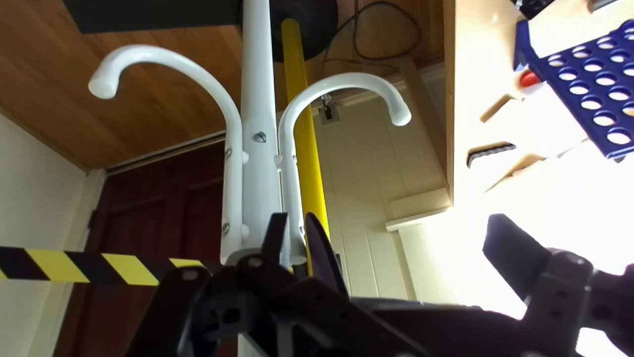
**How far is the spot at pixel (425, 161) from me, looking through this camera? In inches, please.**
~48.6 inches.

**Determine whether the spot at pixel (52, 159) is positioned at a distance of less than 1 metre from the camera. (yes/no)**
No.

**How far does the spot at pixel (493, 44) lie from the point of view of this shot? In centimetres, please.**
~61.1 centimetres.

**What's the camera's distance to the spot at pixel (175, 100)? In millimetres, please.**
~1574 millimetres.

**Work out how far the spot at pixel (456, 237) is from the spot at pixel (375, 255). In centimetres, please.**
~24.5 centimetres.

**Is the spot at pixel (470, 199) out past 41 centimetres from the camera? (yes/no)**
Yes.

